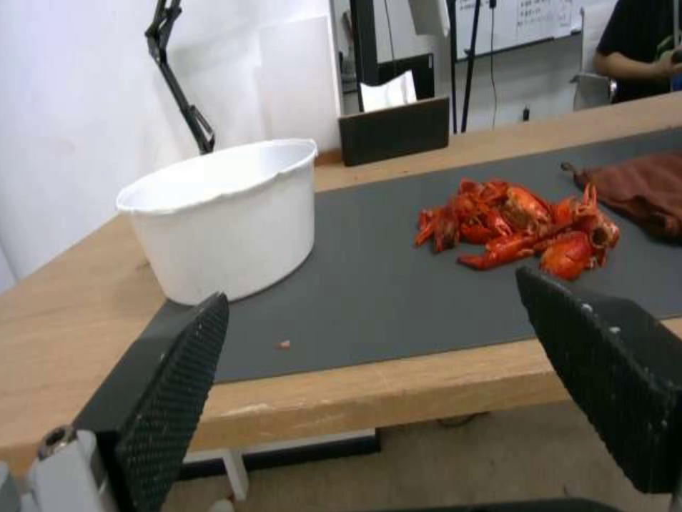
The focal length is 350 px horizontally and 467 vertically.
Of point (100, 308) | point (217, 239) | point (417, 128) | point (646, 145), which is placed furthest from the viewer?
point (417, 128)

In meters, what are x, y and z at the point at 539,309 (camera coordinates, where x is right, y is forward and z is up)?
(0.085, 0.149, -0.017)

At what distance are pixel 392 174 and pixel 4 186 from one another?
995 millimetres

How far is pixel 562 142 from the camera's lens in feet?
2.170

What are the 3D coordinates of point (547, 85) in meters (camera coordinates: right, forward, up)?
(1.634, 2.745, 1.013)

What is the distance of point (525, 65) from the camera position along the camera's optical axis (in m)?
2.708

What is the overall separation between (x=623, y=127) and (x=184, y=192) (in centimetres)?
81.0

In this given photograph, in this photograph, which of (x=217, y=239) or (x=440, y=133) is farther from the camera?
(x=440, y=133)

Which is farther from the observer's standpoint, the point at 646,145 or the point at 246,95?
the point at 246,95

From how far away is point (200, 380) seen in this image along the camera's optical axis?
0.130 m

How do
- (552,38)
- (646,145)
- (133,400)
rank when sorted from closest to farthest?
1. (133,400)
2. (646,145)
3. (552,38)

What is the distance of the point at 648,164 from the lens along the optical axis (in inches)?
17.46

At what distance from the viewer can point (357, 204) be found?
1.758 feet

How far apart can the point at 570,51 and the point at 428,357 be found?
314.7cm

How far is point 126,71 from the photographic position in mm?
803

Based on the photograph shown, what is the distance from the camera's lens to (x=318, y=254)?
42.5 centimetres

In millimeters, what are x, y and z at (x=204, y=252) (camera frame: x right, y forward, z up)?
(-137, 352, 2)

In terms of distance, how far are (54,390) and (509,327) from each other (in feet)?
1.288

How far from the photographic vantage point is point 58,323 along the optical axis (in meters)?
0.401

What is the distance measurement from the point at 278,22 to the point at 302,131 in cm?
18.3

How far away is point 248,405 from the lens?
0.257 metres

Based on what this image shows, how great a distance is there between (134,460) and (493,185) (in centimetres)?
42.2

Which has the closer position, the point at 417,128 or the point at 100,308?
the point at 100,308
